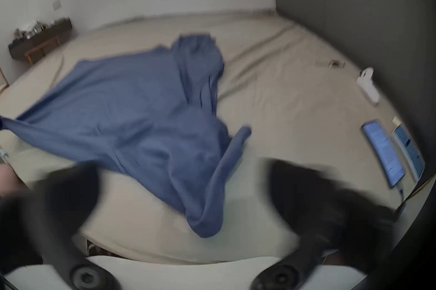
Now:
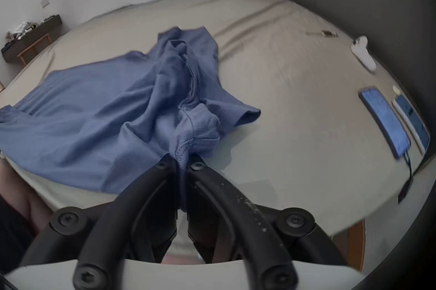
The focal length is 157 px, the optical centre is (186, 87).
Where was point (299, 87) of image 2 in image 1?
[306, 121]
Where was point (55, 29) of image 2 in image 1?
[65, 33]
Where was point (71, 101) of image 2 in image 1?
[83, 117]
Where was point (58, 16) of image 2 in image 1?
[69, 20]
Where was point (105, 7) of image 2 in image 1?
[116, 17]
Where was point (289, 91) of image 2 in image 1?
[297, 124]
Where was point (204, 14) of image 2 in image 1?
[216, 36]
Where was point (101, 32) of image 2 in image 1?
[112, 44]
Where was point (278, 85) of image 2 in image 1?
[287, 118]
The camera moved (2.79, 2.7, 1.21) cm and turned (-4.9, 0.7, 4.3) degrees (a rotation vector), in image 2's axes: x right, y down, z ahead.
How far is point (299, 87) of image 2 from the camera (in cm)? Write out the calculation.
Match in image 1: (306, 121)
Lens distortion: too large to triangulate
Depth by eye ≈ 23.1 cm
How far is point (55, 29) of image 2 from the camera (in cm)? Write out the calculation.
Match in image 1: (65, 33)
Lens distortion: too large to triangulate
Depth by eye ≈ 140.8 cm
